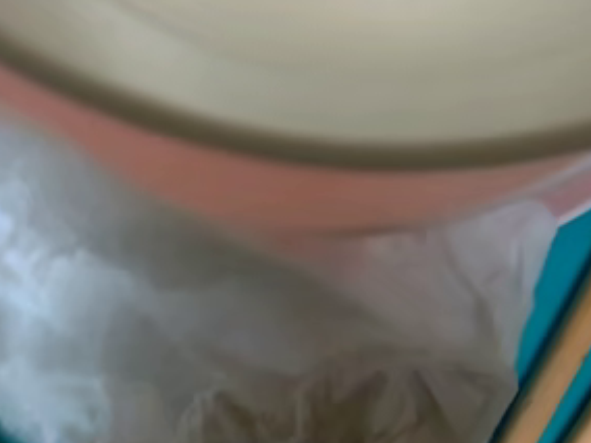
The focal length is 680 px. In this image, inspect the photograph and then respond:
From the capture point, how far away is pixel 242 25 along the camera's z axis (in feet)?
0.403

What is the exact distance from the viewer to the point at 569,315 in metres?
0.133

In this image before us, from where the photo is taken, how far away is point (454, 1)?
12.0cm

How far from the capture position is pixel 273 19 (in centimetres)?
12.3

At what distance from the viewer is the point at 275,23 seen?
0.403ft
